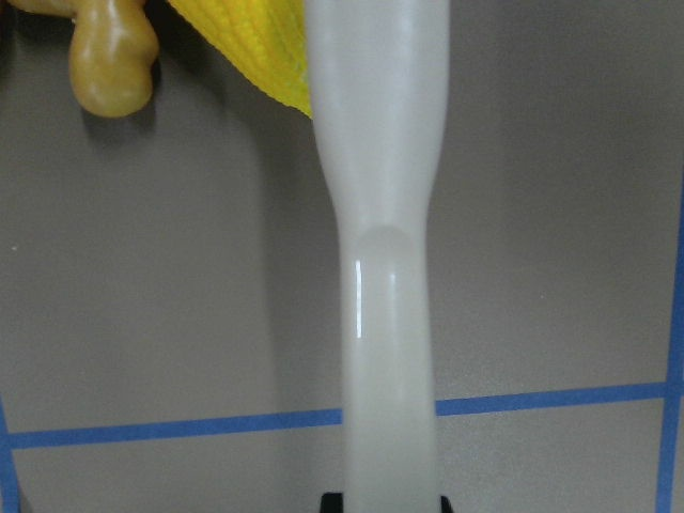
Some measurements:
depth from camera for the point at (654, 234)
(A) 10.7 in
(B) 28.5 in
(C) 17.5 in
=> (A)
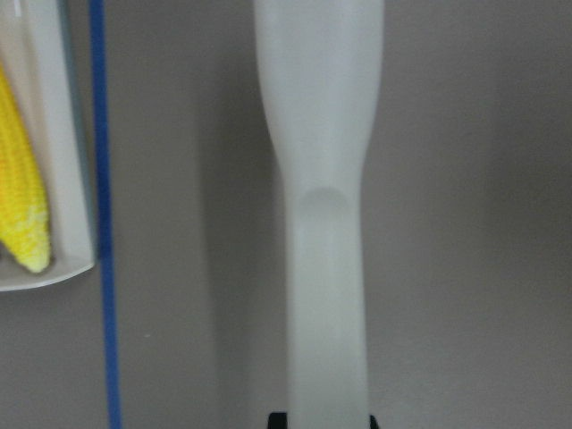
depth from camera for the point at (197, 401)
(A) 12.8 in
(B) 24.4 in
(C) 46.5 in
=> (A)
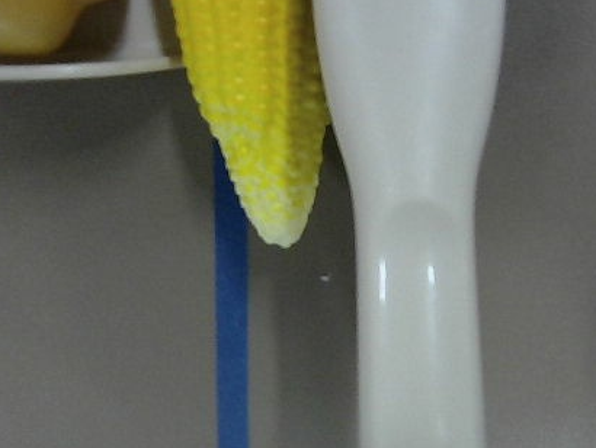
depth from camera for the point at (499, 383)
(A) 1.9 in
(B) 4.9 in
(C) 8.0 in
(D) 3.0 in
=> (C)
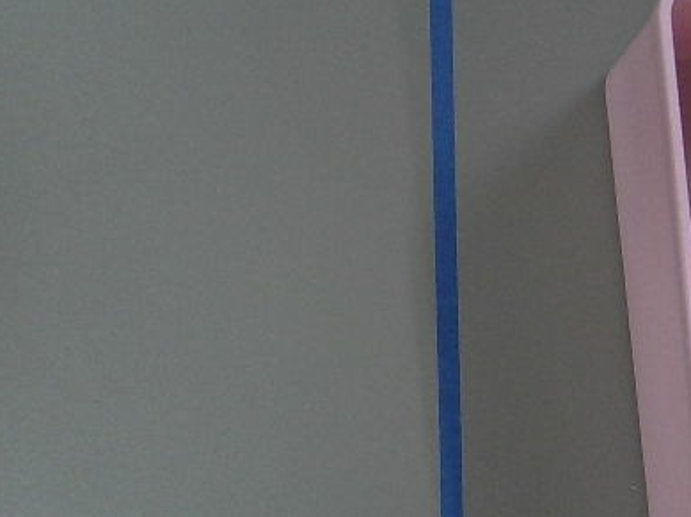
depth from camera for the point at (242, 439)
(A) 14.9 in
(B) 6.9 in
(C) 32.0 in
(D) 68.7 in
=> (A)
